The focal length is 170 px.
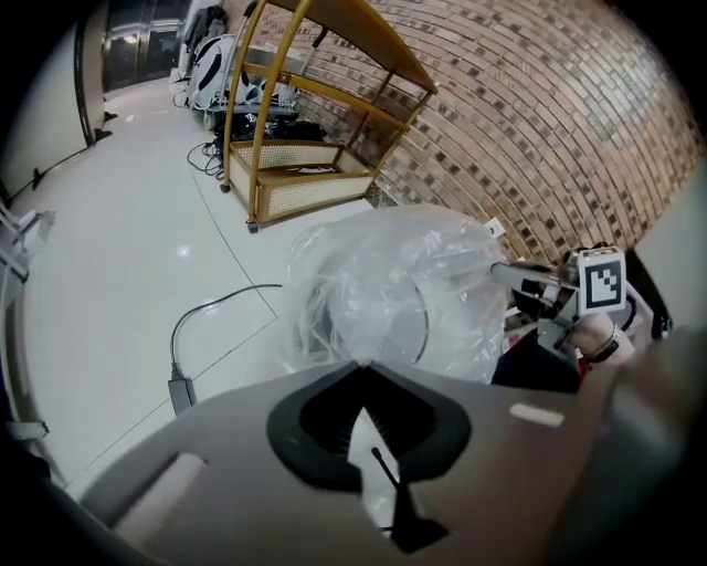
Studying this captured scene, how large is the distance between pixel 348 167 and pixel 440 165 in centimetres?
49.1

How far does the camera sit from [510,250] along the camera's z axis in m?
0.623

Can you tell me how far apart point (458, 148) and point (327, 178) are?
59.0 centimetres

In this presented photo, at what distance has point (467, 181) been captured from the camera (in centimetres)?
60.6

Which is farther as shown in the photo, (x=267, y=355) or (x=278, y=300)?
(x=278, y=300)

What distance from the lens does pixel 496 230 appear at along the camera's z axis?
0.626 m

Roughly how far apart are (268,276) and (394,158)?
0.815 m

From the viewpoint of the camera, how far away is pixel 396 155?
2.383ft

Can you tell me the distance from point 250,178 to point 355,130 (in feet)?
2.281

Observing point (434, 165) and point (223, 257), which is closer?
point (223, 257)

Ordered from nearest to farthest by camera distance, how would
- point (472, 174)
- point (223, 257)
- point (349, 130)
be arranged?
1. point (223, 257)
2. point (472, 174)
3. point (349, 130)

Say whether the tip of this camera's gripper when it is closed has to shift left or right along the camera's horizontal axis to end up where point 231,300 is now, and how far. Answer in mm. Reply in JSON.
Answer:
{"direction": "left", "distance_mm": 342}

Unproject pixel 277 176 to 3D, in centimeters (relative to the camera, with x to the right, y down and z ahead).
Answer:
(-35.1, -46.2, 62.8)

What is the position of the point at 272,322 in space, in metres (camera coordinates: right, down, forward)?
(-0.227, 0.110, 0.411)

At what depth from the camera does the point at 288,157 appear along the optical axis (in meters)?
0.624

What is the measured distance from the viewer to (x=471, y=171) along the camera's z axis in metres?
0.576

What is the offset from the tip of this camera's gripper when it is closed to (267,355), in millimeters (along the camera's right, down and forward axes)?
(-232, 134, 260)

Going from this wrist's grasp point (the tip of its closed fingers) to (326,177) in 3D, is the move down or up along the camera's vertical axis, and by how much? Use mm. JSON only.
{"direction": "up", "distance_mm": 424}

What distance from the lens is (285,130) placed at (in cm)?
68.8

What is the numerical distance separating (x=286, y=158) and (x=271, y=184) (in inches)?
14.85

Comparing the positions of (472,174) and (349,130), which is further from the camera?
(349,130)

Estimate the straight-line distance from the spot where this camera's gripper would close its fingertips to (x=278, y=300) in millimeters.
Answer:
406

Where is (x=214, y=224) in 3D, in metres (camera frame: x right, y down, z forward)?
(-0.470, -0.185, 0.439)

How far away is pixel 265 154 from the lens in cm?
52.5

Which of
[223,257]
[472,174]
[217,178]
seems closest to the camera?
[223,257]

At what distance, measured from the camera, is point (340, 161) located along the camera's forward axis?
33.35 inches

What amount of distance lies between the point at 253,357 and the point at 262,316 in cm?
10.7
